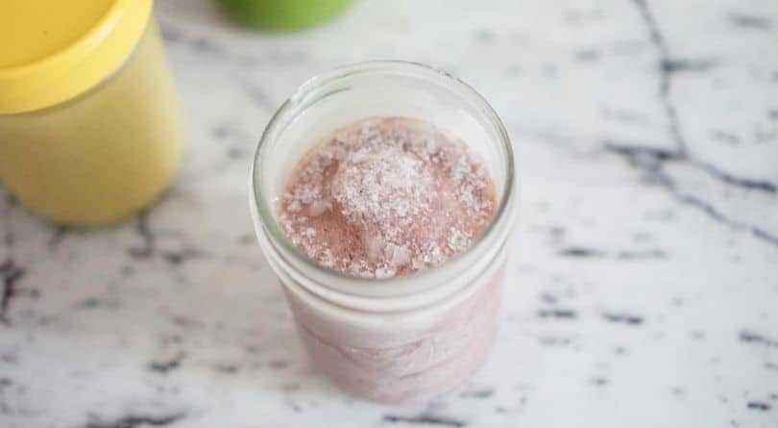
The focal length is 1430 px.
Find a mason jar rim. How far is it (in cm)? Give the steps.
Pixel: (355, 281)
Edges: (255, 223), (509, 138)
Size in pixels = sqrt((509 - 255)**2 + (223 - 138)**2) = 268 px
Physical size ~ 8.0 cm
Distance from the camera = focal length * physical size / size in pixels = 1430 * 8.0 / 268 = 42.7 cm
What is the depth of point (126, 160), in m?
0.498
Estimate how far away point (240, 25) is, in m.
0.568
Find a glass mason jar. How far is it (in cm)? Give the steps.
Pixel: (388, 310)
Edges: (368, 64), (405, 399)
Size in pixels = sqrt((405 - 368)**2 + (399 - 64)**2) = 337 px
Physical size ~ 10.5 cm
Distance from the camera = focal length * physical size / size in pixels = 1430 * 10.5 / 337 = 44.6 cm
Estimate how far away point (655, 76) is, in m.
0.549
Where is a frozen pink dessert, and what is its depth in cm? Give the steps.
Pixel: (390, 237)
Edges: (380, 119), (405, 400)
Size in pixels = sqrt((405 - 380)**2 + (400 - 119)**2) = 282 px
Physical size ~ 8.7 cm
Distance from the camera = focal length * physical size / size in pixels = 1430 * 8.7 / 282 = 44.1 cm
